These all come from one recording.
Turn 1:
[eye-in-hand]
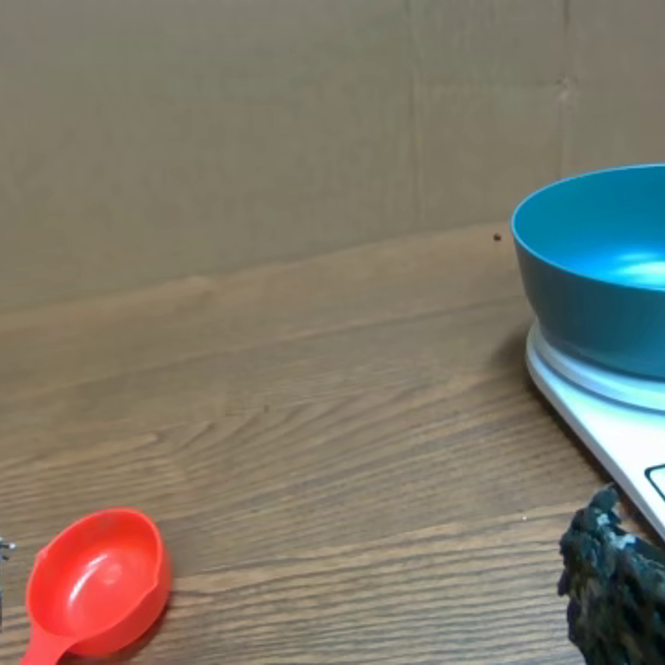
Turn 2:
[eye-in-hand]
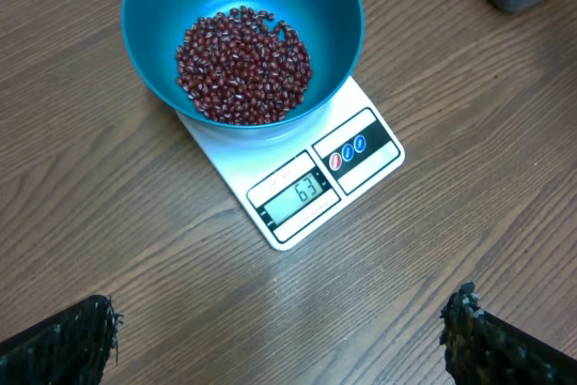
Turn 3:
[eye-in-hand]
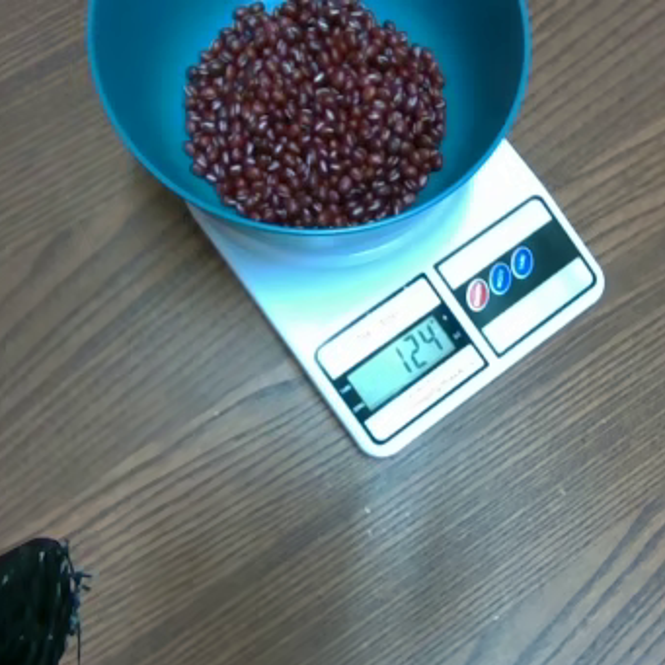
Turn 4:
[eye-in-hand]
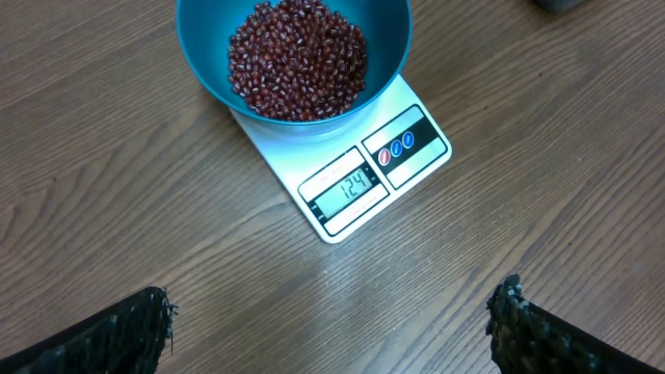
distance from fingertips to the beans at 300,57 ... 0.23 m
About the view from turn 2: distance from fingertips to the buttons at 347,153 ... 0.24 m
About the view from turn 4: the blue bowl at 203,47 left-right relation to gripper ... left
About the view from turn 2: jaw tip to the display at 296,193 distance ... 0.21 m
